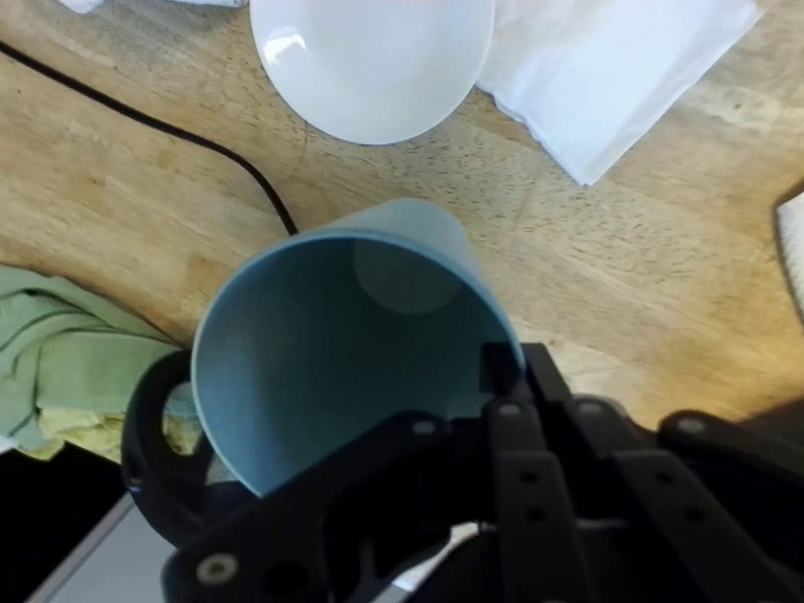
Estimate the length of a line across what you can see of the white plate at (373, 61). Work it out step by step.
Real size: about 15.2 cm
Opposite edges: (266, 72), (478, 72)
Size in the image = 478 - 266 = 212 px
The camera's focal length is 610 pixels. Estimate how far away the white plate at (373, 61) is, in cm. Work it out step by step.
Distance from the camera = focal length * real size / size in the image = 610 * 15.2 / 212 = 43.7 cm
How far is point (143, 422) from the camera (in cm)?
43.7
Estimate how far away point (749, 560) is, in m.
0.077
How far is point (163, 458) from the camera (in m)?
0.423
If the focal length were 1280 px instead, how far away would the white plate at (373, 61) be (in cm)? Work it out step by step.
Distance from the camera = focal length * real size / size in the image = 1280 * 15.2 / 212 = 91.8 cm
